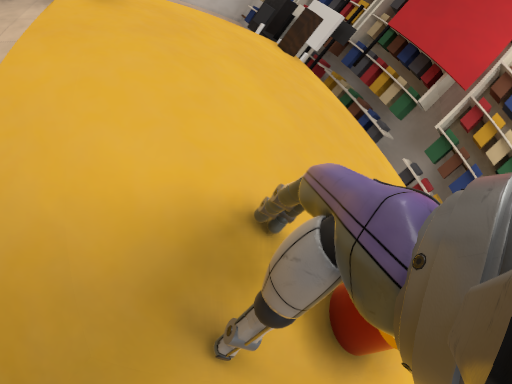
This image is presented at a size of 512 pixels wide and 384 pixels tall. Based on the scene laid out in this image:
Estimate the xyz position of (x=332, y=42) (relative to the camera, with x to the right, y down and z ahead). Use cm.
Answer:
(75.5, -147.5, 201.2)

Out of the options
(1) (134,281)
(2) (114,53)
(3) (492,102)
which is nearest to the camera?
(1) (134,281)

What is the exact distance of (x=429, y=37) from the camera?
5.055 feet

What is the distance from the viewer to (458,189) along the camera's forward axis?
1.714m

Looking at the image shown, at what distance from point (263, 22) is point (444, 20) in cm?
227.1

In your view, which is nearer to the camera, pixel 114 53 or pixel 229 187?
pixel 229 187

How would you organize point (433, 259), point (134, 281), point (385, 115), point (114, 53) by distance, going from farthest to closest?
point (385, 115), point (114, 53), point (134, 281), point (433, 259)

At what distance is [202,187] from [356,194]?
15.6 centimetres

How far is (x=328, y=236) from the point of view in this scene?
0.278 feet

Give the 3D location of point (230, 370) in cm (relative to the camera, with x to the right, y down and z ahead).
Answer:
(-1.7, 11.6, 12.9)

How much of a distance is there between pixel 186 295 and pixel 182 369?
5.0 centimetres

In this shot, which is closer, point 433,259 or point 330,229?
point 433,259

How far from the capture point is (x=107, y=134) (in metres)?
0.185

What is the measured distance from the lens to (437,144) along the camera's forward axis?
1.860 meters

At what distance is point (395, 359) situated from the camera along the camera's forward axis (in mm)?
205

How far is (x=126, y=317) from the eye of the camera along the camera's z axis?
11.7 cm

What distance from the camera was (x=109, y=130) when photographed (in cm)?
18.9

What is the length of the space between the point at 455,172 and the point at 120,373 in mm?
3070

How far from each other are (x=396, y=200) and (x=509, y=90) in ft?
9.092

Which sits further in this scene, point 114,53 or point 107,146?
point 114,53

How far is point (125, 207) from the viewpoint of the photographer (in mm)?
160

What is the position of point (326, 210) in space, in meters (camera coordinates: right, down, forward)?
(0.029, 0.008, 0.096)

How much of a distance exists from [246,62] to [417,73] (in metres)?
2.388
